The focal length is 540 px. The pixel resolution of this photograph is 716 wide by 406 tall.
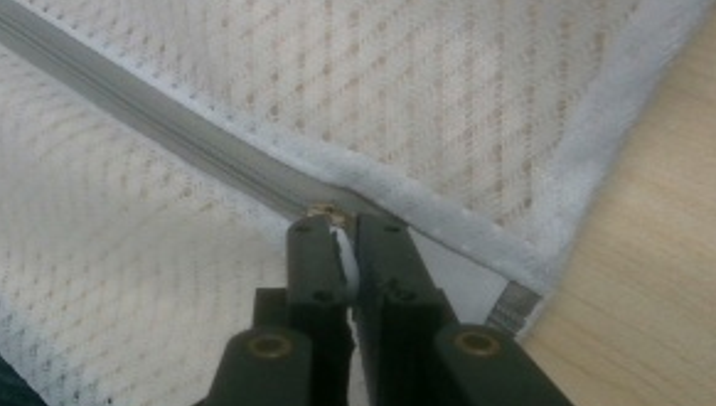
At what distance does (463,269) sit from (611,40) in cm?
6.1

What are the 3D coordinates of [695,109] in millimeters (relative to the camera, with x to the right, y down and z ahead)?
(73, -20, 126)

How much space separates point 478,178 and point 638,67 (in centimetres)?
4.5

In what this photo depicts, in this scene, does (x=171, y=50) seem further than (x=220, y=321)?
Yes

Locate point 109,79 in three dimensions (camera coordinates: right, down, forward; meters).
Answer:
(-0.083, -0.041, 0.171)

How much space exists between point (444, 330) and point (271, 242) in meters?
0.08

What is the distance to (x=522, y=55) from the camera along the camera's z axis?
0.12m

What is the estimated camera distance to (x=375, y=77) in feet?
0.46

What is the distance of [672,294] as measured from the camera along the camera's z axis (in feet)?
0.40

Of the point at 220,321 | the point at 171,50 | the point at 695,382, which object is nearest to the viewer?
the point at 695,382

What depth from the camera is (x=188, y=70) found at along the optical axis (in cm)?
16.6

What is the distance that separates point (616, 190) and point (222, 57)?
113 millimetres

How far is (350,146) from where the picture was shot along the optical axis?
5.67 inches

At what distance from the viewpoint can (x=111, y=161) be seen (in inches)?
6.22

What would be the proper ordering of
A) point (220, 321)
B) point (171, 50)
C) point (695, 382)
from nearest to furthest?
point (695, 382)
point (220, 321)
point (171, 50)

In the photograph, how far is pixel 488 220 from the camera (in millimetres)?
122

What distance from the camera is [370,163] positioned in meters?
0.14

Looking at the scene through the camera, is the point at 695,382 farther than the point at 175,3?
No

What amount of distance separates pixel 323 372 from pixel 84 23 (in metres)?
0.16

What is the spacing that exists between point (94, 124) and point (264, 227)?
0.07 m

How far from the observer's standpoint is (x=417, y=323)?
3.03 inches

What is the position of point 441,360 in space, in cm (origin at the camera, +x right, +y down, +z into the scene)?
(1.0, 2.0, 6.8)

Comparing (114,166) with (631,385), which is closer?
(631,385)
